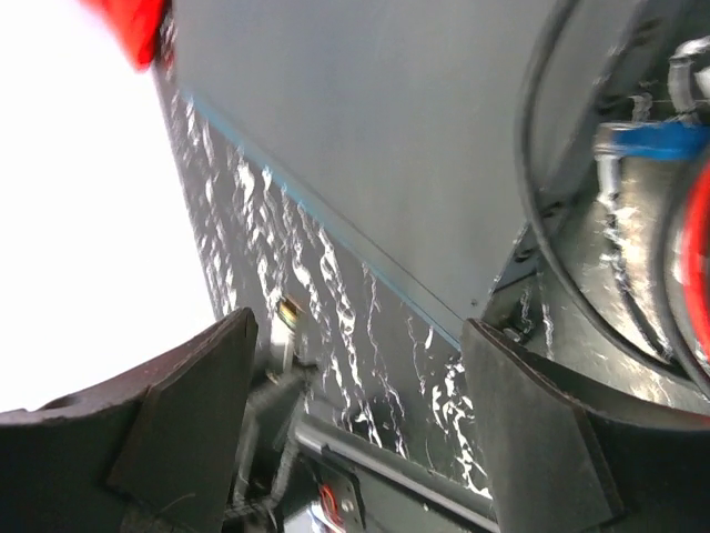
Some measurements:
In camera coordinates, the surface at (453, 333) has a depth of 10.0 inches.
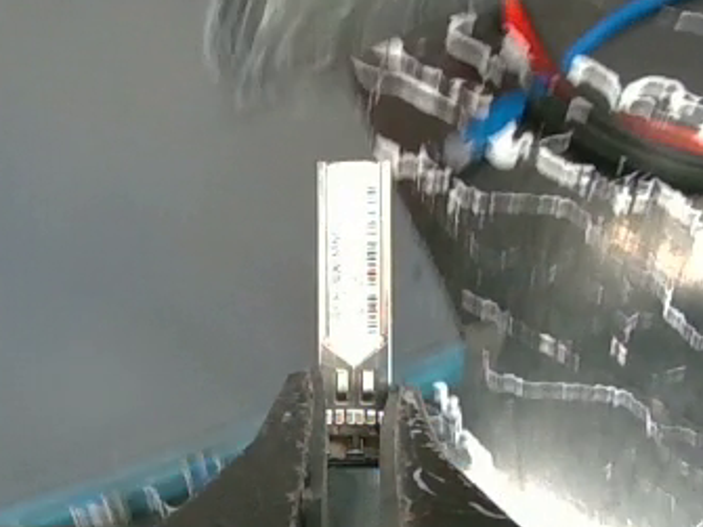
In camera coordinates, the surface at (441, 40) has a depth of 15.7 inches.
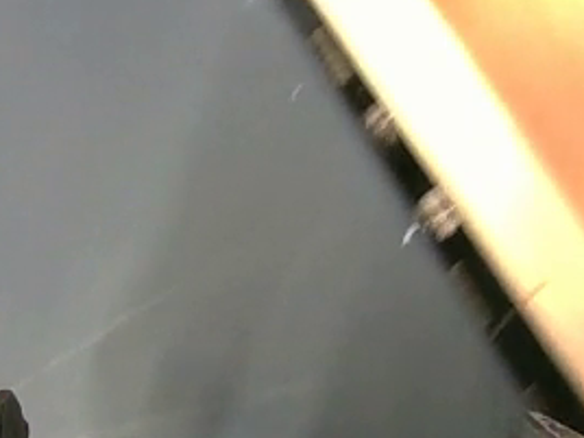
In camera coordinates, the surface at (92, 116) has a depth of 7.3 inches.
